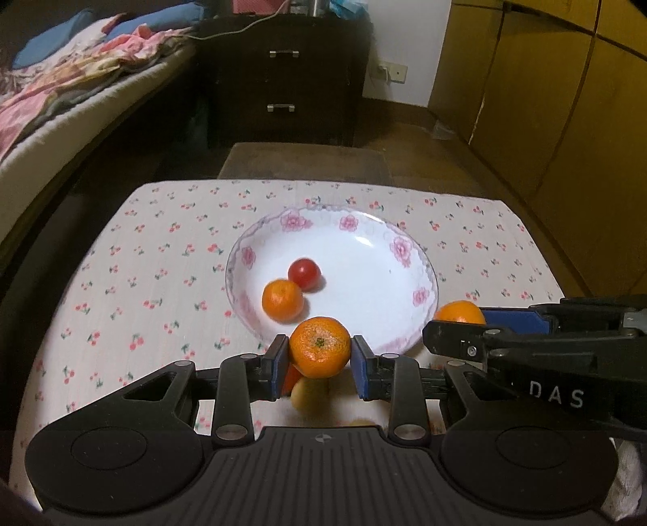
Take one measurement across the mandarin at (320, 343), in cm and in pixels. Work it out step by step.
Real size ≈ 3.2 cm
Endpoints: (320, 317), (320, 379)
Size in the image = 379 − 317 = 62 px
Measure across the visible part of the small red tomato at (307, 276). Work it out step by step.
Real size ≈ 3.0 cm
Endpoints: (292, 263), (319, 285)
Size in the image = √((319 − 292)² + (285 − 263)²) = 35 px
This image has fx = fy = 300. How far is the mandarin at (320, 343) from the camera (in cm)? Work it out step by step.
Distance = focal length × real size / size in the image = 300 × 3.2 / 62 = 15.5 cm
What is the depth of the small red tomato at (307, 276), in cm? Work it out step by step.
Distance = focal length × real size / size in the image = 300 × 3.0 / 35 = 25.7 cm
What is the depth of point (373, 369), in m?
0.11
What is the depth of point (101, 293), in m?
0.24
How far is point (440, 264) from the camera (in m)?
0.33
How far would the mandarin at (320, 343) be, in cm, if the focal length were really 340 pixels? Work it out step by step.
Distance = focal length × real size / size in the image = 340 × 3.2 / 62 = 17.5 cm
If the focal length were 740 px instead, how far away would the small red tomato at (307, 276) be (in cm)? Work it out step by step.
Distance = focal length × real size / size in the image = 740 × 3.0 / 35 = 63.4 cm
